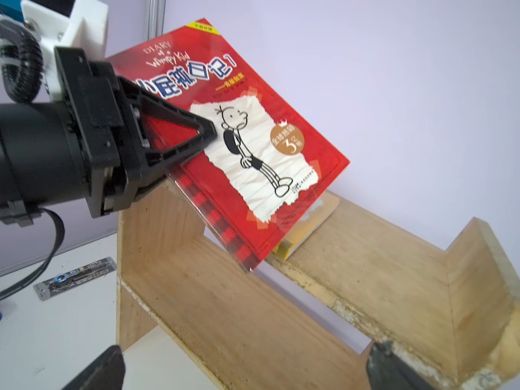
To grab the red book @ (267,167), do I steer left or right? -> right
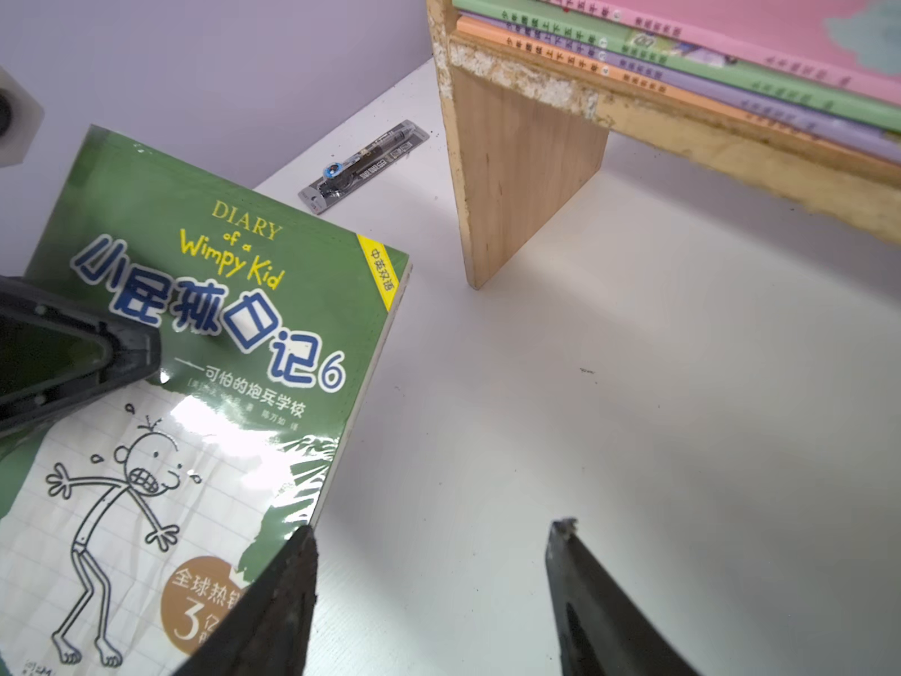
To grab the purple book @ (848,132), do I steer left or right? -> right
